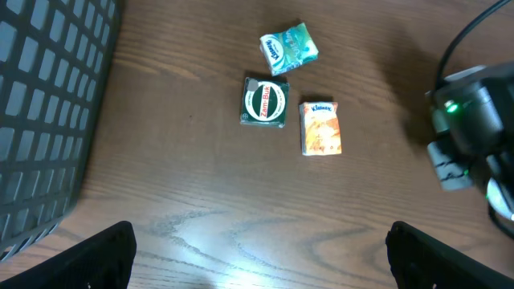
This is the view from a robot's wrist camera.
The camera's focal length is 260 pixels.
The span of the pale green wipes packet at x=287, y=47 from edge to edge is 6.8 centimeters.
